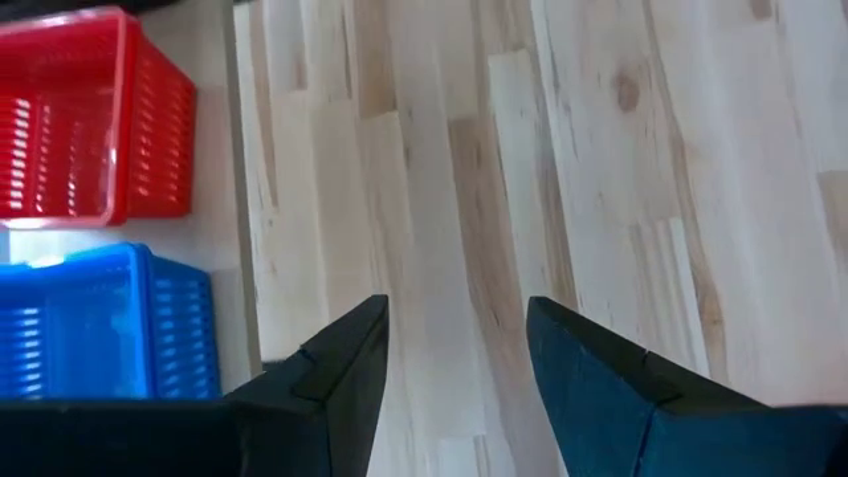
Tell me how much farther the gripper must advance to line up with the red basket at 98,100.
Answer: 22.0 cm.
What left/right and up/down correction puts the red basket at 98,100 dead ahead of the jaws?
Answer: Left 24.4 cm, up 4.8 cm.
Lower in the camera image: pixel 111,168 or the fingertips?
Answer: The fingertips.
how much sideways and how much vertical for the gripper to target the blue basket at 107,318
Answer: Left 22.6 cm, down 9.1 cm.
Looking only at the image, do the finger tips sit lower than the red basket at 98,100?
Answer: Yes.
